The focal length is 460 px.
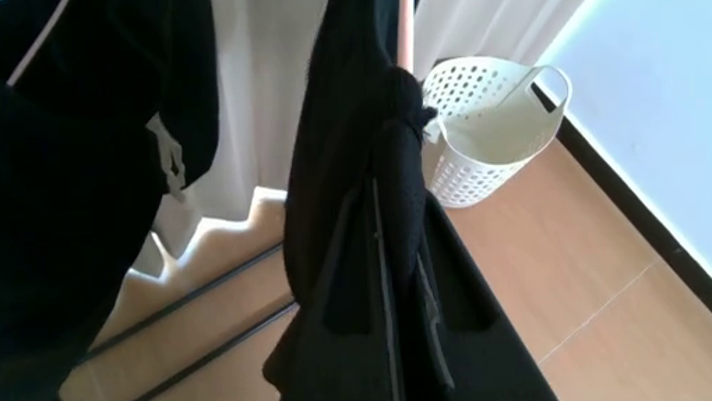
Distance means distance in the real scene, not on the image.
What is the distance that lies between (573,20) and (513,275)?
83.6cm

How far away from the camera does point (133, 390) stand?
3.494 ft

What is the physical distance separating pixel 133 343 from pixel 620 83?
5.157ft

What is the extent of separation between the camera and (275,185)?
1312 millimetres

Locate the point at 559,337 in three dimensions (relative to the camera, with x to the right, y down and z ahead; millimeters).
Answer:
(596, 401, 1319)

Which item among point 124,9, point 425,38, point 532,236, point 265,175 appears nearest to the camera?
point 124,9

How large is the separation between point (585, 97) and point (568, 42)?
0.188m

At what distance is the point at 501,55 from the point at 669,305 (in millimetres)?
959

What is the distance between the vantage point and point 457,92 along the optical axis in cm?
144.6

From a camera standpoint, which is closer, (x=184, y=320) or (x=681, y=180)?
(x=184, y=320)

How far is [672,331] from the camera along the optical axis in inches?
54.66

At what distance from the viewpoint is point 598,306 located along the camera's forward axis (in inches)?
54.66

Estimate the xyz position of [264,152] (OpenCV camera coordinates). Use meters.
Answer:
(-0.231, -0.120, 1.159)

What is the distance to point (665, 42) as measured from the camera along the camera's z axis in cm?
125.5

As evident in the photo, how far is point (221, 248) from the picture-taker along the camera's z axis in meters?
1.271

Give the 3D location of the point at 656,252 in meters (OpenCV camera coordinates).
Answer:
(1.014, 0.174, 1.520)

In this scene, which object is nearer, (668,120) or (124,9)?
(124,9)

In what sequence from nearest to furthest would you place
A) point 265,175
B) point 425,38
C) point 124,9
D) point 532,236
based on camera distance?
1. point 124,9
2. point 425,38
3. point 265,175
4. point 532,236

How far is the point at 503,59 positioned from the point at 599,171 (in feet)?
1.898

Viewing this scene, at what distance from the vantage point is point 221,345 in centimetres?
113.9

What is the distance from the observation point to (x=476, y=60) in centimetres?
134.9

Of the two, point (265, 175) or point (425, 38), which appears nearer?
point (425, 38)

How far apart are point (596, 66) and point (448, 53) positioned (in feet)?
1.847
